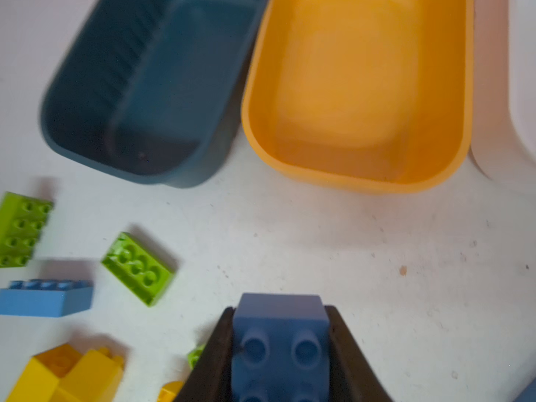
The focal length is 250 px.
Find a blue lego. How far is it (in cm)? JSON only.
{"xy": [279, 324], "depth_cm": 7.2}
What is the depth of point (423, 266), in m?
0.211
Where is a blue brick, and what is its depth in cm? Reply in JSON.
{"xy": [41, 298], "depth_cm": 20.8}
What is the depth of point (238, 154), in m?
0.253
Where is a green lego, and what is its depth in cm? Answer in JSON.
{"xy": [21, 215], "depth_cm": 23.6}
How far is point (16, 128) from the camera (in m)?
0.292
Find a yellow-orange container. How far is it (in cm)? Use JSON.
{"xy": [358, 100], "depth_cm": 25.1}
